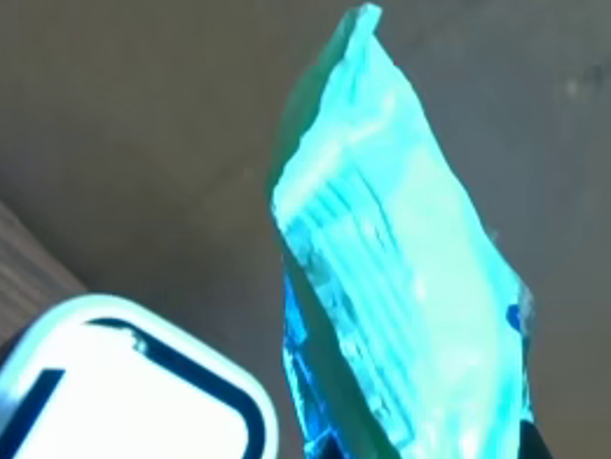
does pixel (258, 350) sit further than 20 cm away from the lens yes
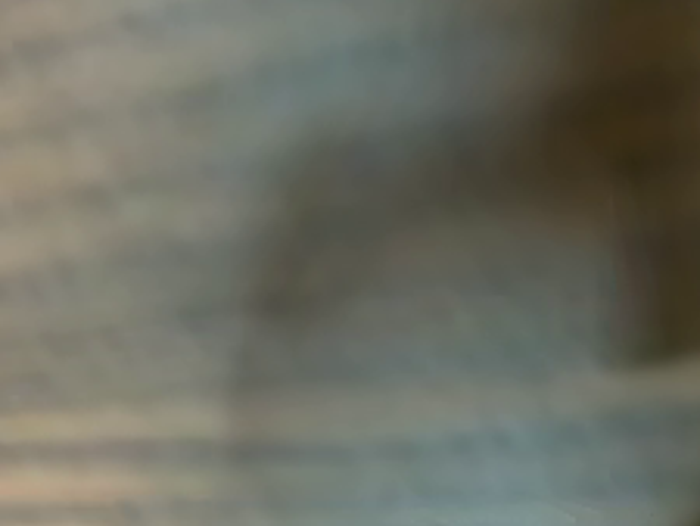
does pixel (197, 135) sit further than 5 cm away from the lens yes
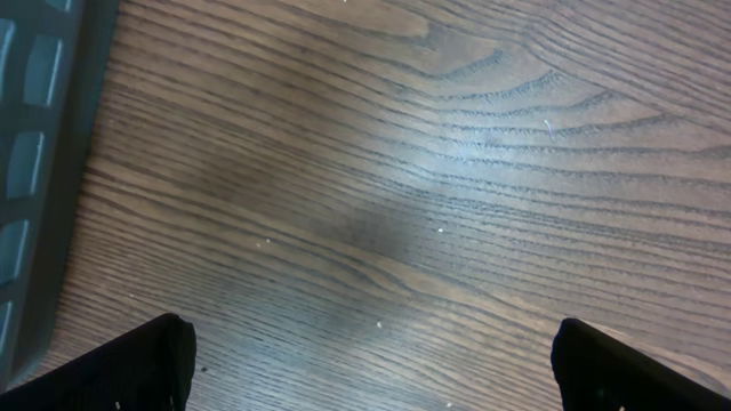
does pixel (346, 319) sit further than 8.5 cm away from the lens yes
